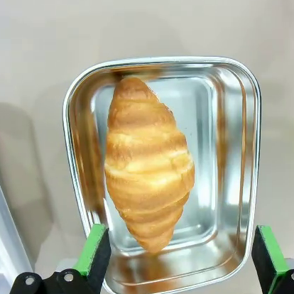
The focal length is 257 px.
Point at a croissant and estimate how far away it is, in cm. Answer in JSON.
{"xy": [147, 172], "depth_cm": 17.1}
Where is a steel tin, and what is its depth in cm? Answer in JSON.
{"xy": [237, 196], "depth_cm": 20.7}
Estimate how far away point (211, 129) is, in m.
0.218
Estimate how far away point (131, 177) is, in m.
0.171
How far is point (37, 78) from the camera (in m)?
0.172
